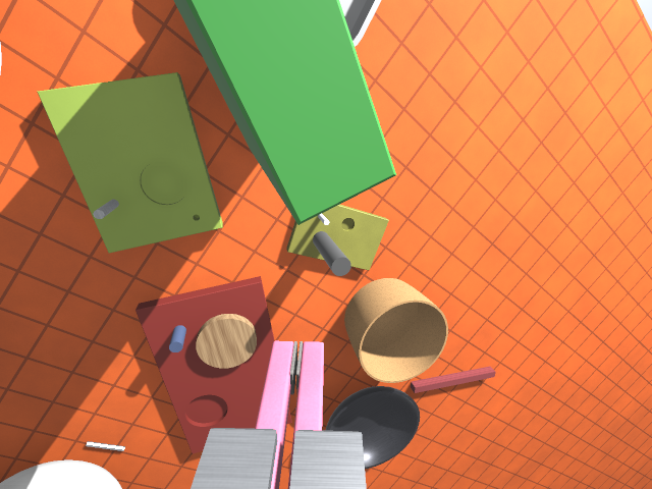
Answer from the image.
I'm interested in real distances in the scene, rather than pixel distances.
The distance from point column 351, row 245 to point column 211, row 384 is 184 millimetres.
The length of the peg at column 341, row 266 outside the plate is 60 millimetres.
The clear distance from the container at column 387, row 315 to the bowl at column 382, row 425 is 31 millimetres.
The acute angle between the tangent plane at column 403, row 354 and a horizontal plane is 86°.
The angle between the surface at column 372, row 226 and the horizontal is 0°.
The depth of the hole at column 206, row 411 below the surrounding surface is 4 millimetres.
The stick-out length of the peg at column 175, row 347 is 23 millimetres.
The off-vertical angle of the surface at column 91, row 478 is 15°.
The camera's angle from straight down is 25°.
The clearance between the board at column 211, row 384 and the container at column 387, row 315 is 70 millimetres.
